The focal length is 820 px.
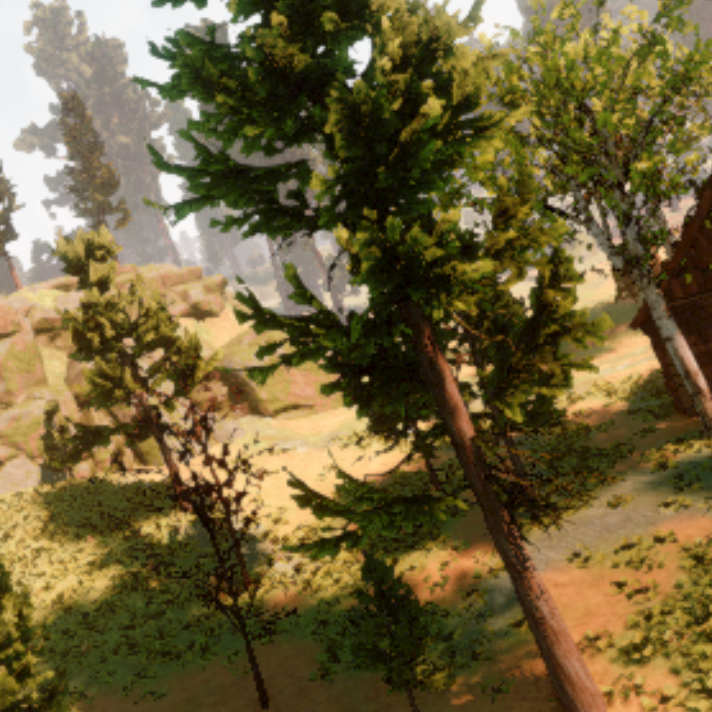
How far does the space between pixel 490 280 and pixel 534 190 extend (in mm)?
2244

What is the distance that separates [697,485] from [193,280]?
4609 centimetres

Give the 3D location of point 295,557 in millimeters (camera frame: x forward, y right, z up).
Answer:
(28178, -2170, -6363)

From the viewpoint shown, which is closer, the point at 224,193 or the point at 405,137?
the point at 405,137

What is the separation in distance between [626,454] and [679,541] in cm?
646

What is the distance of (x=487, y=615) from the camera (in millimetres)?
21414

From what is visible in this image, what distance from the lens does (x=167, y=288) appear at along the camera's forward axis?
6045 cm

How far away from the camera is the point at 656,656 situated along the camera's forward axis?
17.8m

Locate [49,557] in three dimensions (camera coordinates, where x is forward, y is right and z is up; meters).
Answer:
(29.29, -10.99, -6.95)

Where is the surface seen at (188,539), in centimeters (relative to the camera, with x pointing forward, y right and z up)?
(2958, -607, -622)

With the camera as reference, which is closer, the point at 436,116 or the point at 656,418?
the point at 436,116

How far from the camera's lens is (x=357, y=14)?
1394 centimetres

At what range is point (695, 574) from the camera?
64.6ft

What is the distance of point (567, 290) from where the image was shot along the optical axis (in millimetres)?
17084

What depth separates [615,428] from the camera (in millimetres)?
30798

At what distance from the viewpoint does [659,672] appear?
17.4 metres

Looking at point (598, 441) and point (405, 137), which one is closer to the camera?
point (405, 137)

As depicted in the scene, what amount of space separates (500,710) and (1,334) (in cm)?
3264

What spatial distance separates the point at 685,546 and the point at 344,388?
8.52m

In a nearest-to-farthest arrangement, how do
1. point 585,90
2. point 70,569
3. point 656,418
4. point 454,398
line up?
point 454,398, point 585,90, point 70,569, point 656,418

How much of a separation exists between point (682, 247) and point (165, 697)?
20.6 m

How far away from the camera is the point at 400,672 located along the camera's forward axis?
17.2 metres

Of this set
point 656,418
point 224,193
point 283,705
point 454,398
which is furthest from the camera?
point 656,418
